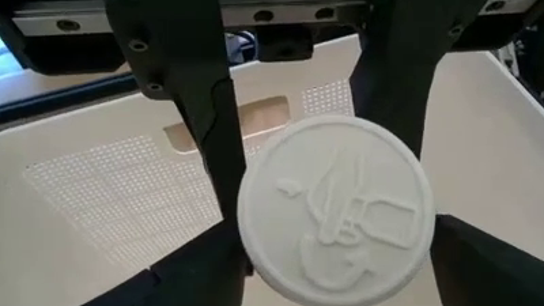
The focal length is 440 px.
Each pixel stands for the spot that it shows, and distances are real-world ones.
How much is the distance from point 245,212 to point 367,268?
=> Roughly 2.8 centimetres
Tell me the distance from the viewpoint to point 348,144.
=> Roughly 9.7 centimetres
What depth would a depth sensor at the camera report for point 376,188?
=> Roughly 9.4 centimetres
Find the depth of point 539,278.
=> Roughly 7.0 centimetres
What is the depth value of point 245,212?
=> Roughly 9.3 centimetres
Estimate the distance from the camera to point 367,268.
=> Roughly 9.0 centimetres
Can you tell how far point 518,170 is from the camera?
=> Roughly 25.1 centimetres
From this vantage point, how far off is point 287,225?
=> Roughly 9.3 centimetres
